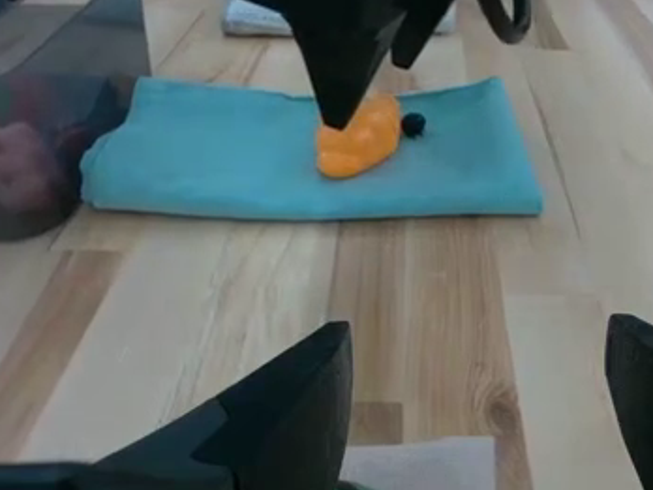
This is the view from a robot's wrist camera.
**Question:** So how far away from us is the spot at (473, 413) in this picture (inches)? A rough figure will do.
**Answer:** 9in

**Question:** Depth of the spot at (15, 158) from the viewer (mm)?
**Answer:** 303mm

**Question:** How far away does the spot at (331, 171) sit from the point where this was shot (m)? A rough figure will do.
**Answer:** 0.33m

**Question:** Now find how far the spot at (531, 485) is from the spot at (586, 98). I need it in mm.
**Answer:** 304mm

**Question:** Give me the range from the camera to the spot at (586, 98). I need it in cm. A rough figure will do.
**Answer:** 41cm

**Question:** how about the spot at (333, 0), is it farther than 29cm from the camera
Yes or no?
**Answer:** No

